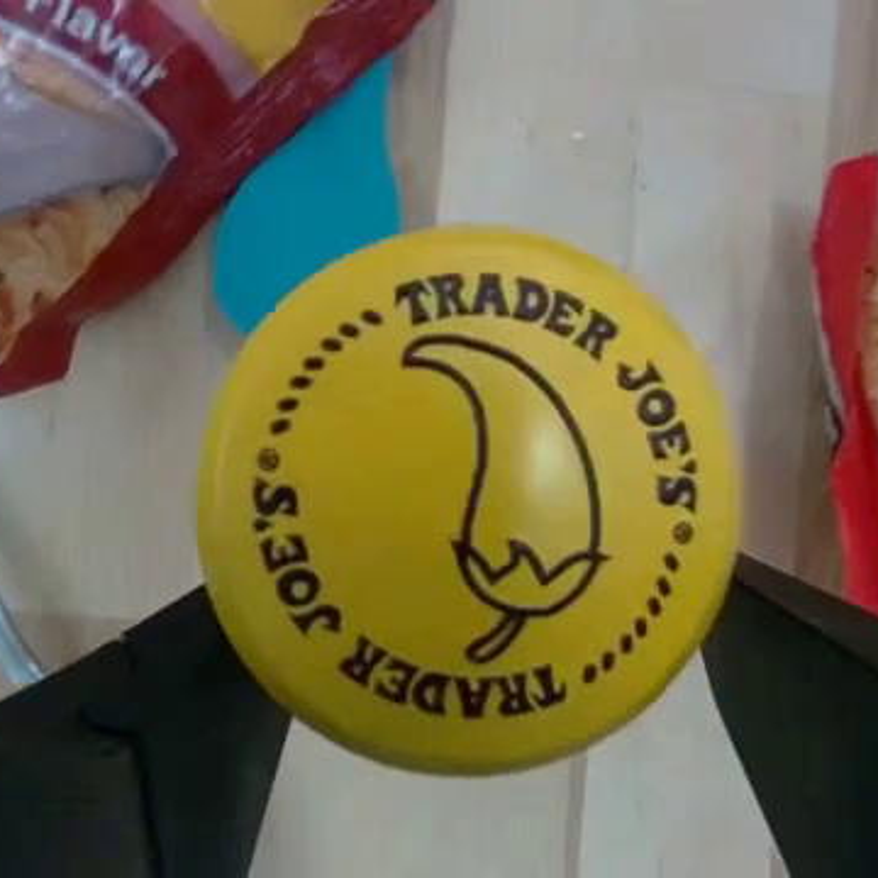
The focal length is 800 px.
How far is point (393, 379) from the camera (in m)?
0.07
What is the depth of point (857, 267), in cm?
15.8
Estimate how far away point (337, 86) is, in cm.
16.5
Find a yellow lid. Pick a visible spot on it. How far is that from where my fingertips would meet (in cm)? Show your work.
Where the fingertips would meet: pixel (509, 576), depth ≈ 10.9 cm
Yellow lid: pixel (469, 498), depth ≈ 7.0 cm
Forward = object depth − fingertip depth = 7.0 − 10.9 = -3.9 cm
Right of the fingertips ≈ -0.7 cm
Down from the fingertips ≈ -1.3 cm
Straight-line distance = √(forward² + right² + down²) = √((-3.9)² + (-0.7)² + (-1.3)²) = 4.2 cm
